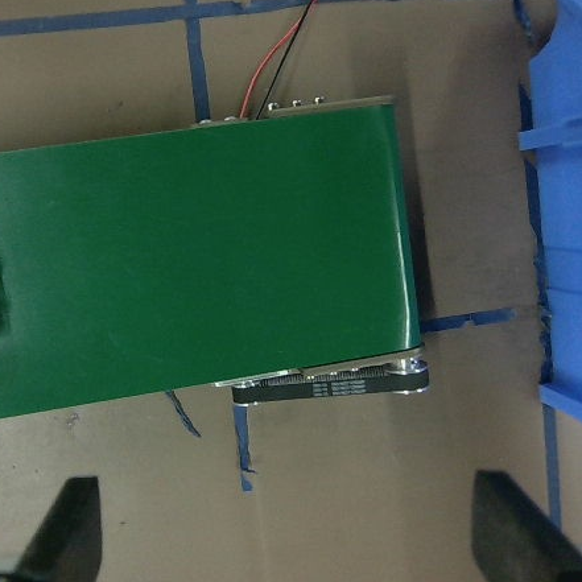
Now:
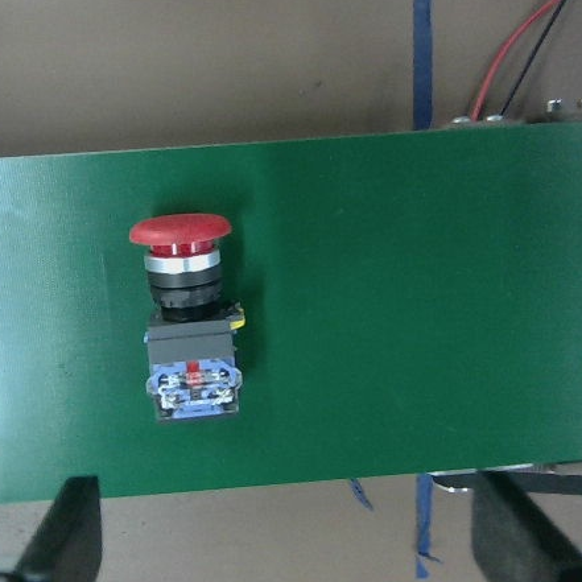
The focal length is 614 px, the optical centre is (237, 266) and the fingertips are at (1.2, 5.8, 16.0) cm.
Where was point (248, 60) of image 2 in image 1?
[62, 89]
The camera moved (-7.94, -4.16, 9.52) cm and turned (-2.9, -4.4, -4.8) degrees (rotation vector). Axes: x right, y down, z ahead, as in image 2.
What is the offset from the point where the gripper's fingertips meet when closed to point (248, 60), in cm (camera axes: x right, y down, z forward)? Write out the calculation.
Match in image 1: (62, 89)
Lens distortion: small
Without the rotation = (62, 89) rotated by (2.9, 4.4, 4.8) degrees = (126, 46)
Disparity in x = 126 - 248 = -122 px
Pixels from centre = 126 - 237 = -111 px
Depth = (focal length · move right - pixels from centre · move ahead) / disparity = (614 · (-7.94) - (-111) · 9.52) / (-122) = (-4875.16 - (-1056.72)) / (-122) = -3818.44 / (-122) = 31.3 cm
Right of the camera = (x - centre x) · depth / focal length = (248 - 237) · 31.3 / 614 = 0.6 cm
Down from the camera = (y - centre y) · depth / focal length = (60 - 266) · 31.3 / 614 = -10.5 cm
Offset = (right, down, depth) - fingertips = (0.6, -10.5, 31.3) - (1.2, 5.8, 16.0) = (-0.6, -16.3, 15.3) cm
Would closing now pinch that exact spot? no
